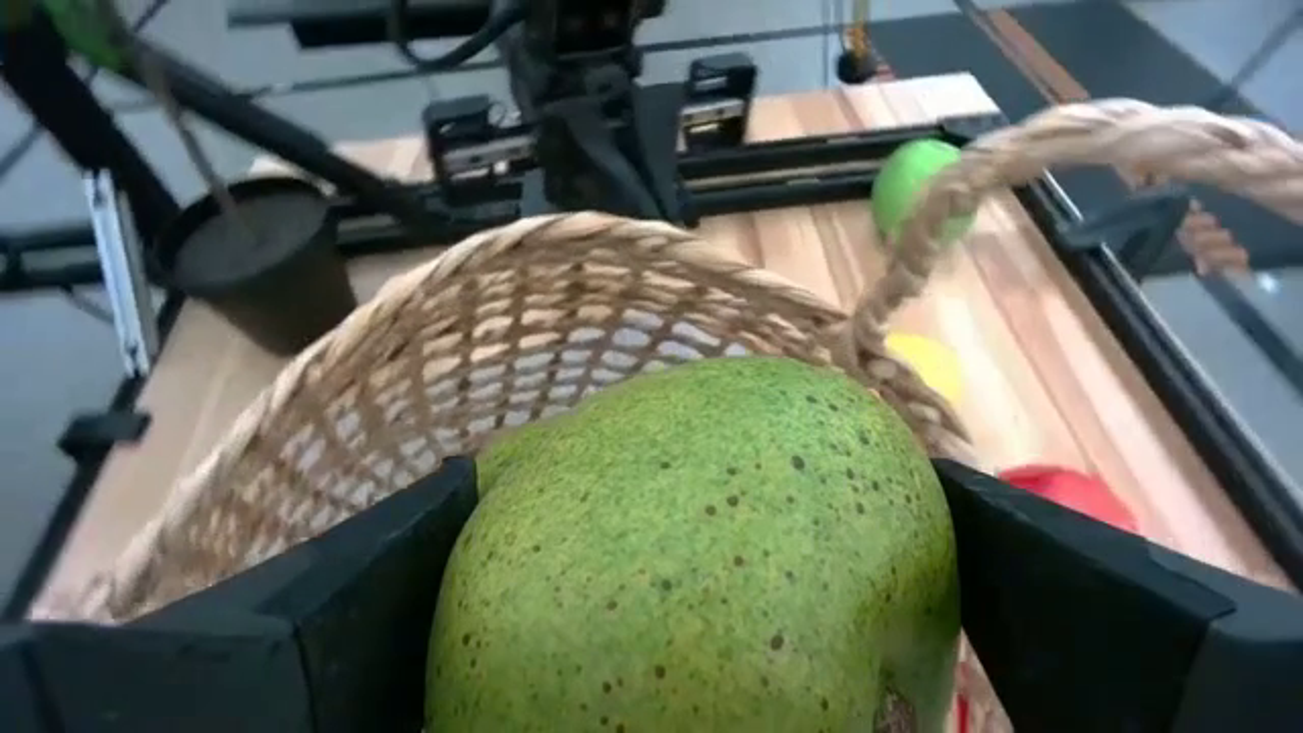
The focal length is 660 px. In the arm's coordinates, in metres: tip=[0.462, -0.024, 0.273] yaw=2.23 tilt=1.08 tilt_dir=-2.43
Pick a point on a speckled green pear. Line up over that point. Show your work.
Speckled green pear: at (693, 550)
Where the gripper would land: (711, 482)
Offset right in the picture ≈ -0.003 m
Offset up in the picture ≈ -0.025 m
Picture right, in the arm's axes = (cos(yaw), sin(yaw)) = (cos(2.23), sin(2.23)) = (-0.612, 0.790)
Picture up, in the arm's axes = (-sin(yaw), cos(yaw)) = (-0.790, -0.612)
Move = offset right · picture right + offset up · picture up = -0.003 · (-0.612, 0.790) + (-0.025) · (-0.790, -0.612) = (0.022, 0.013) m
Goal = tip + move = (0.462, -0.024) + (0.022, 0.013) = (0.484, -0.011) m
Length of the move = √(0.022² + 0.013²) = 0.026 m
Lined up before the move (within 0.02 m)? 0.026 ≥ 0.02, so no
